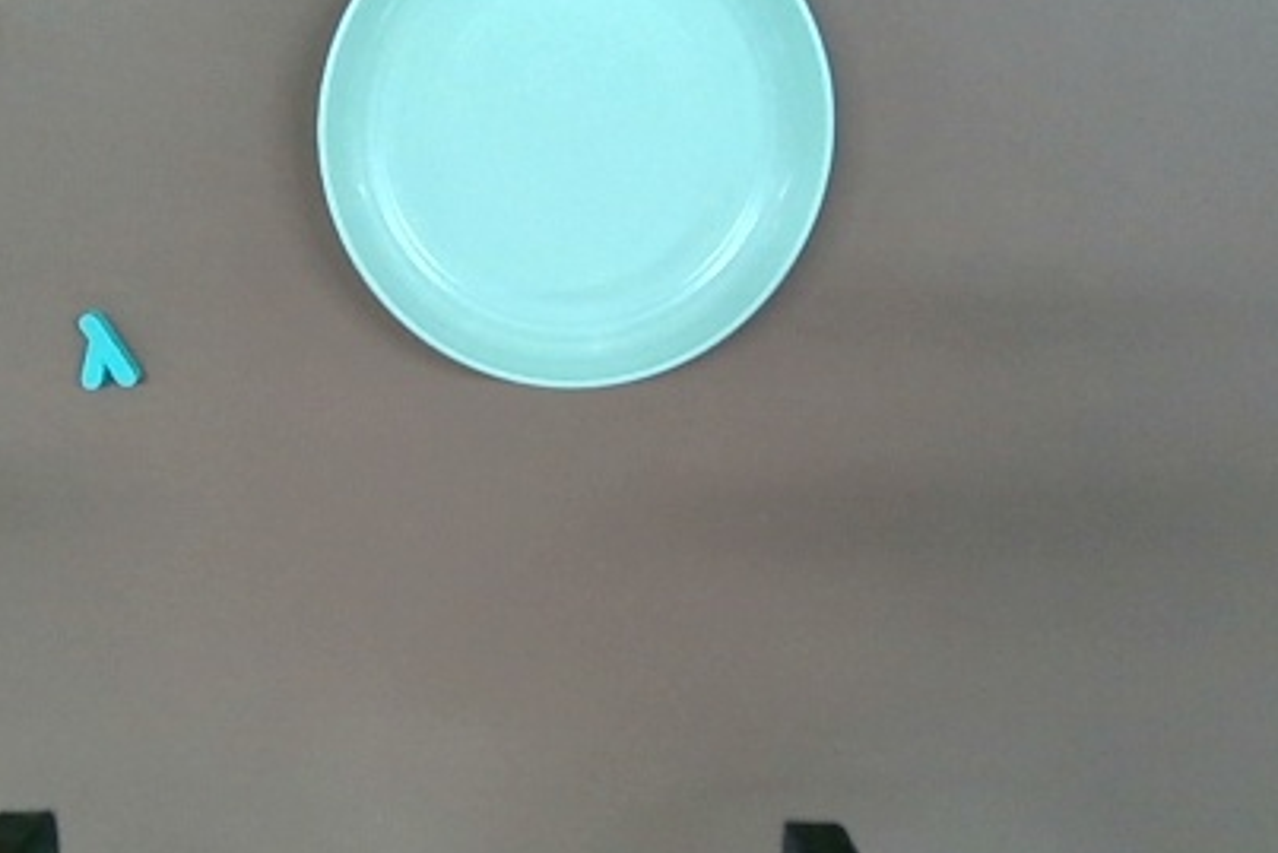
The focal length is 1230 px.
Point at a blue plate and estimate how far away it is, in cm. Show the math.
Location: (578, 96)
Opposite edges: (321, 125), (832, 125)
Span in the image = 832 - 321 = 511 px
Real span ≈ 19.7 cm
Depth = focal length · real span / span in the image = 1230 · 19.7 / 511 = 47.4 cm
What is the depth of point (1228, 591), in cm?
56.7
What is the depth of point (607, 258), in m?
0.508
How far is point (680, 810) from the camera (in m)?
0.602
